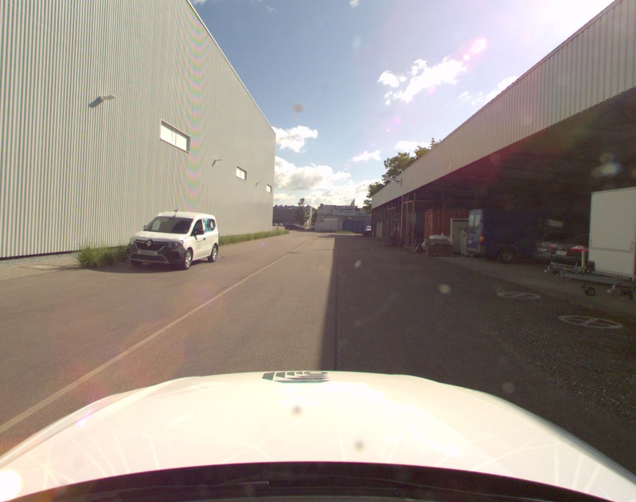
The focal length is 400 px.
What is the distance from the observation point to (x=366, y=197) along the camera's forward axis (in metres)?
68.0

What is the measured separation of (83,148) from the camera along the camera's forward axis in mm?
13803

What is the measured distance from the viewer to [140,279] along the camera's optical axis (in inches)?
387

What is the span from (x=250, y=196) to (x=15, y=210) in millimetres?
31884

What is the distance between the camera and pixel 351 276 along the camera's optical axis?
1190 cm

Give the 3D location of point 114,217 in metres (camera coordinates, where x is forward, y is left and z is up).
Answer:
(16.16, 8.63, 1.41)

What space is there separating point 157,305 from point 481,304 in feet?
20.4

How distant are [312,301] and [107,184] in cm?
1191

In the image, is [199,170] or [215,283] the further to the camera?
[199,170]

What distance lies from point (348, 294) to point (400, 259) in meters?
10.3

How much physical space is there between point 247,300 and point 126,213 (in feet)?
39.0

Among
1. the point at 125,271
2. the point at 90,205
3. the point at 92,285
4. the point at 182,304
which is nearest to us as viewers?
the point at 182,304

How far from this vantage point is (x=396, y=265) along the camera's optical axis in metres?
15.5

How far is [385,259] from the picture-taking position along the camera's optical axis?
18.5 metres

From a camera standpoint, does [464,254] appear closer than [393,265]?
No

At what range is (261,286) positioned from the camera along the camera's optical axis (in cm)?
994

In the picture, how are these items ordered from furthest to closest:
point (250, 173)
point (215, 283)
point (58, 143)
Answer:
point (250, 173)
point (58, 143)
point (215, 283)

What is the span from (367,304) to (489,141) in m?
8.59

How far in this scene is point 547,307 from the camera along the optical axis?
26.1 ft

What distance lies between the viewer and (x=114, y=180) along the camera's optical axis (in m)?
16.1

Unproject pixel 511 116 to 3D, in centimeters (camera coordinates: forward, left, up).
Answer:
(1170, -554, 384)

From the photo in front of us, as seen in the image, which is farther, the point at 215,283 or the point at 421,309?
the point at 215,283

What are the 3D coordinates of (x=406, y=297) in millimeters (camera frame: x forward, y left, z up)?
(8717, -1842, -950)
